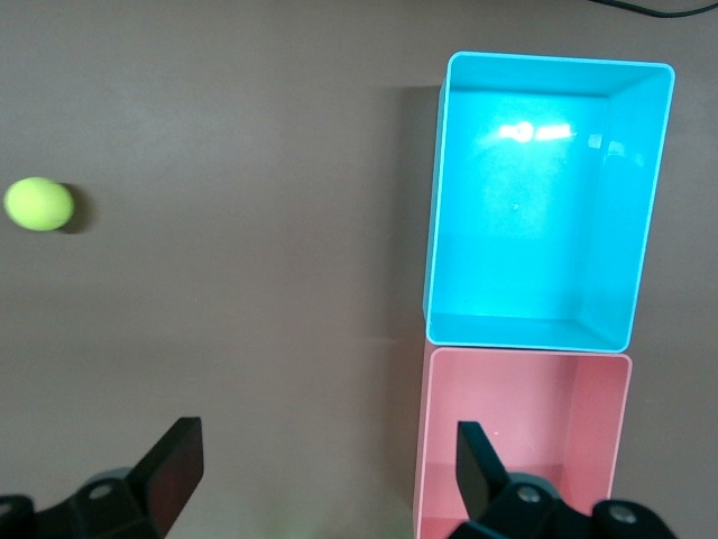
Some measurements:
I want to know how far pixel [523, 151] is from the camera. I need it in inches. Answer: Estimated at 22.2 in.
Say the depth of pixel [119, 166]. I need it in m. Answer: That's 0.568 m.
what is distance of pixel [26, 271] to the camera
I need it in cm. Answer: Looks like 59.2 cm.
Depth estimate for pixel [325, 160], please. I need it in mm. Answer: It's roughly 565 mm from the lens.
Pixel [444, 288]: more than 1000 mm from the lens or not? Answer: No
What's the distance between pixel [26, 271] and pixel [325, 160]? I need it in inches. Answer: Somewhere around 17.3 in.
